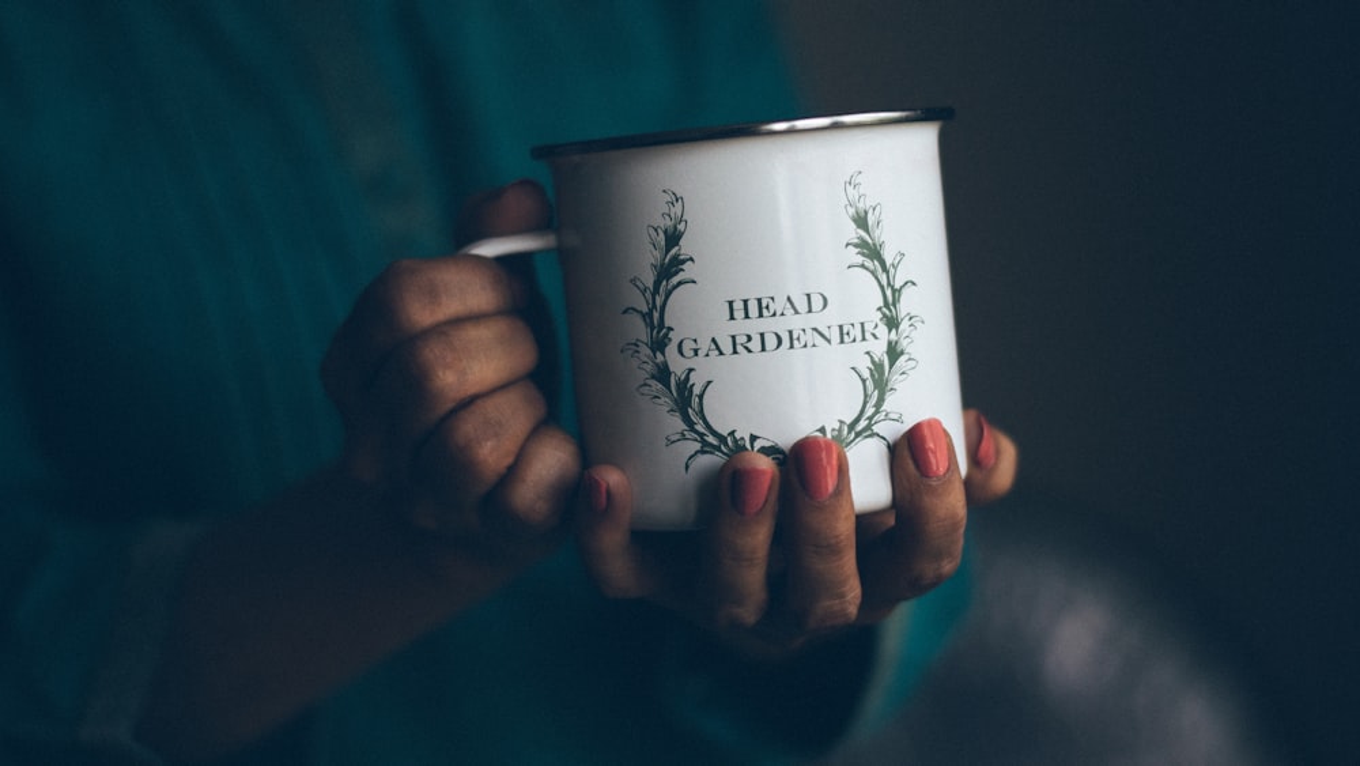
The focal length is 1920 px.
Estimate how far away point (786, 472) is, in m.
0.415
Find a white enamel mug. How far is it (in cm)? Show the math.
Location: (752, 297)
Edge pixels: (569, 334), (944, 260)
Apparent span = √((944 − 569)² + (334 − 260)²) = 382 px
Actual span ≈ 8.2 cm
Distance = focal length × actual span / apparent span = 1920 × 8.2 / 382 = 41.2 cm
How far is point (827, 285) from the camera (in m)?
0.407
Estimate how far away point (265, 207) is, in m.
0.568
